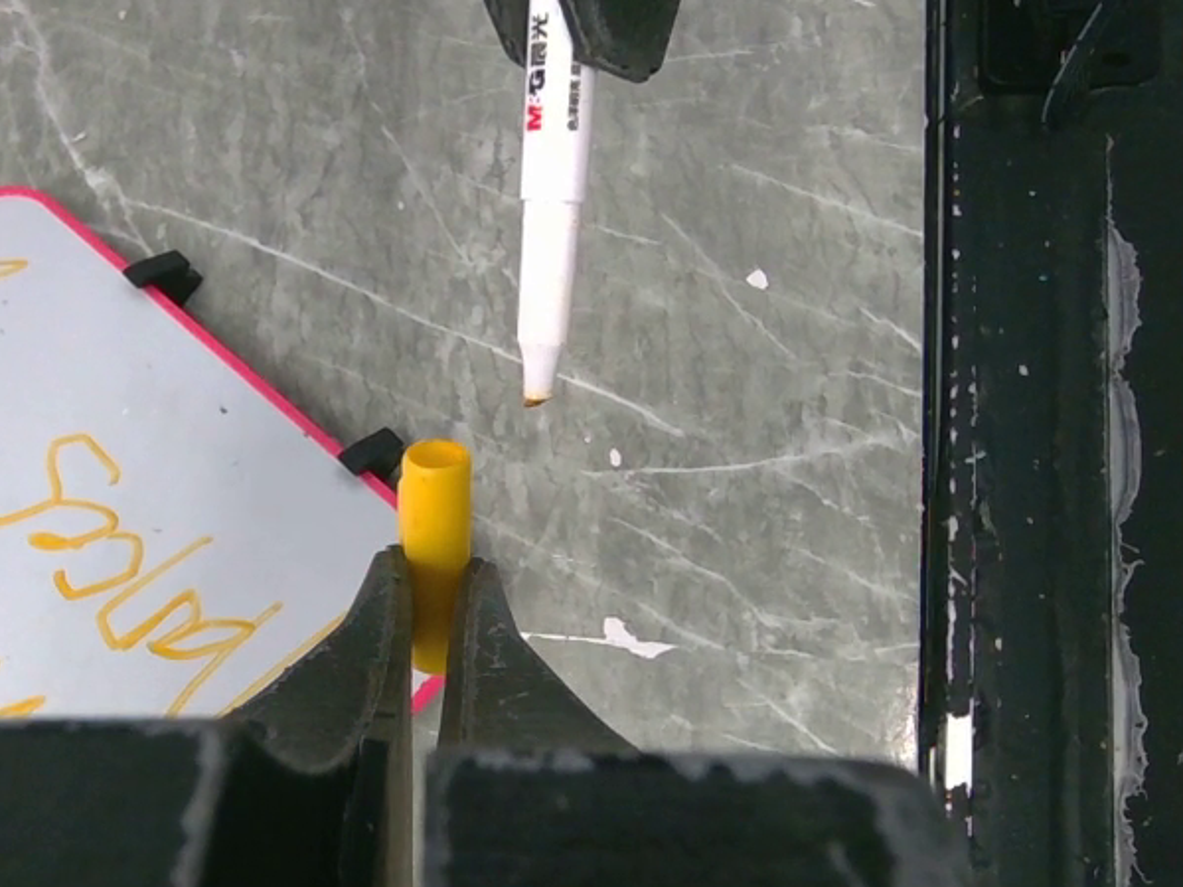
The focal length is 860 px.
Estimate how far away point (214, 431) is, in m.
0.390
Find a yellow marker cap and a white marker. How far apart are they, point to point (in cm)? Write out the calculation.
Yellow marker cap: at (433, 518), depth: about 13.3 cm
White marker: at (548, 218), depth: about 12.1 cm
Gap in the image plane: about 4.6 cm
Depth gap = 13.3 - 12.1 = 1.2 cm
Distance = sqrt(gap in the image plane^2 + depth gap^2) = sqrt(4.6^2 + 1.2^2) = 4.8 cm
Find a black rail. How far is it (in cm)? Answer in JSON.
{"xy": [1031, 494], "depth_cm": 35.9}
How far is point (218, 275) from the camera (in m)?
0.454
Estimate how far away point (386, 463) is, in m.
0.401
